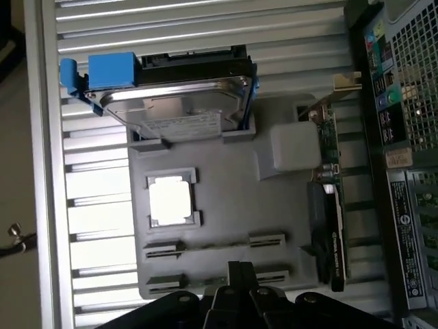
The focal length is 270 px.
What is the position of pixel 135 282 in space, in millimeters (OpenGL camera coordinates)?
(-93, -128, -299)

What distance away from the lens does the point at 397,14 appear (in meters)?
0.245

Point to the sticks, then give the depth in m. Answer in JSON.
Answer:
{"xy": [213, 245], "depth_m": 0.293}

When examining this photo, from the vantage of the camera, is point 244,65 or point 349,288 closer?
point 244,65

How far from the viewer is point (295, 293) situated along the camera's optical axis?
29.2 cm

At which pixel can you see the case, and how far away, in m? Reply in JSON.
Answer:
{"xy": [403, 206], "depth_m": 0.282}

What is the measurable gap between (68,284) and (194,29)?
1.083 ft

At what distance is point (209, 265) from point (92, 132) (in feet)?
0.666

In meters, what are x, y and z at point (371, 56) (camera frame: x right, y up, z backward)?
(0.165, 0.120, -0.287)

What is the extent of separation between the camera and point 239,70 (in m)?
0.154

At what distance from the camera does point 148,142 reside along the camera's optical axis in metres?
0.265

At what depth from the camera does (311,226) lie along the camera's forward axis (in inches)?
10.31

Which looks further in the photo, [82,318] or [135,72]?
[82,318]

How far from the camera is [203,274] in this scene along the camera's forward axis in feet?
0.953

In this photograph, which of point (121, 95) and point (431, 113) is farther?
point (431, 113)

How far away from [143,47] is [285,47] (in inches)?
6.71

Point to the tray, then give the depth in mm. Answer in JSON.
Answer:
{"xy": [226, 206], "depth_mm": 295}

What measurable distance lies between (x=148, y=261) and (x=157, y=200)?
0.063 metres

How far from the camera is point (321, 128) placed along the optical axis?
242 mm

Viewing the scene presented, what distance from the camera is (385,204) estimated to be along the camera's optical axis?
0.935 ft
